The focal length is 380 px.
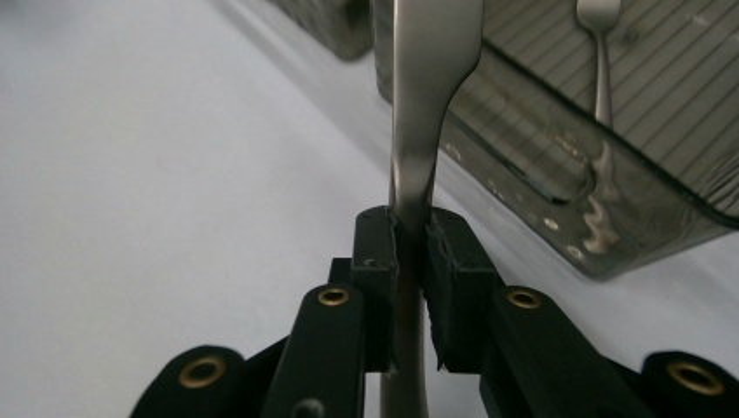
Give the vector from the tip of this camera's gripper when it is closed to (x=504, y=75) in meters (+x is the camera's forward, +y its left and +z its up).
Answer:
(0.010, -0.035, 0.050)

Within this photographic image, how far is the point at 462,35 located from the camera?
0.255ft

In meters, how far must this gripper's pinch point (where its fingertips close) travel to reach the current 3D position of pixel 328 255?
0.074

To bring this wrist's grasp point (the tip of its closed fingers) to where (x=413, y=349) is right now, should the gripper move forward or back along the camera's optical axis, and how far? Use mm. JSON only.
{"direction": "back", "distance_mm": 22}

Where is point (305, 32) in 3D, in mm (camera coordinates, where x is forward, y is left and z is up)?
(237, 40, 111)

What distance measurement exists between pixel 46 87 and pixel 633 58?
0.354 m

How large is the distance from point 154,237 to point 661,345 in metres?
0.234

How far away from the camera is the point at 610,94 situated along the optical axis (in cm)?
19.7

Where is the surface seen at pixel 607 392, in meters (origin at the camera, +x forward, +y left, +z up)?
(0.048, -0.030, -0.023)

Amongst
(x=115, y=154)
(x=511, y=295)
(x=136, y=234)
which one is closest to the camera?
(x=511, y=295)

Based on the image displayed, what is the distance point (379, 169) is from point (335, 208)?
3.0 centimetres

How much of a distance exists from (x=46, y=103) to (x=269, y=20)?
15.0 cm

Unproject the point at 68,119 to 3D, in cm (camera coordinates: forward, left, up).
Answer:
(23.0, 18.3, 5.5)

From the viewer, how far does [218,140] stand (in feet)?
0.694

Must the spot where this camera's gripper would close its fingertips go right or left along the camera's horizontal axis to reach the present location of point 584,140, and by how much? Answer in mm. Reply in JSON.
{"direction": "right", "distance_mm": 56}

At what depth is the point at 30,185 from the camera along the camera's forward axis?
21.3 cm

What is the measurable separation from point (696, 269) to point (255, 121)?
0.224m

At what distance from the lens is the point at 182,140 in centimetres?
21.4

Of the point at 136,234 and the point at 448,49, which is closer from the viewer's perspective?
the point at 448,49

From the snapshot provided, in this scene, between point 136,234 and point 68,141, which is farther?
point 68,141

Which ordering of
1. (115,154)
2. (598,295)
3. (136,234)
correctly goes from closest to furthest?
(598,295) < (136,234) < (115,154)

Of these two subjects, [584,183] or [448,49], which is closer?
[448,49]

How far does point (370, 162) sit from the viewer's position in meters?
0.196

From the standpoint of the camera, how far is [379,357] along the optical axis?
0.238ft

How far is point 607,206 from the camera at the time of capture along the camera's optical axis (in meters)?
0.125

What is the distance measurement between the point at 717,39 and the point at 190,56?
0.305m

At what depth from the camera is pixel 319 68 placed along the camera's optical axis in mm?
224
